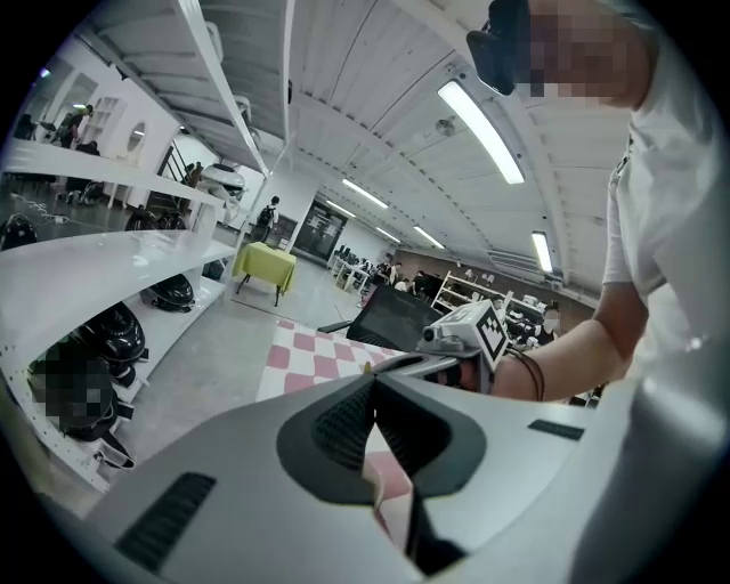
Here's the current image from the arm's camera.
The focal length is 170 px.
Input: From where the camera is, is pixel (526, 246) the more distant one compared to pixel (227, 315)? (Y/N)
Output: Y
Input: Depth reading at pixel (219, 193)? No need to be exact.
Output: Roughly 33 in
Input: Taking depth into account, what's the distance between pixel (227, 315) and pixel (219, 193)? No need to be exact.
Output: Roughly 47 in
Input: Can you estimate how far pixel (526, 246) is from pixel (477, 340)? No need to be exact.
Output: Roughly 165 in
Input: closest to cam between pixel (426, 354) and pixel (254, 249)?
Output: Pixel (426, 354)
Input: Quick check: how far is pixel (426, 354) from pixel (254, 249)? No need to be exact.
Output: Roughly 89 in
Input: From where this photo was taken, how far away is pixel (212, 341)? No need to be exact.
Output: Roughly 43 in
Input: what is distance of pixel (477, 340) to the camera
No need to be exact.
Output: Roughly 6 in
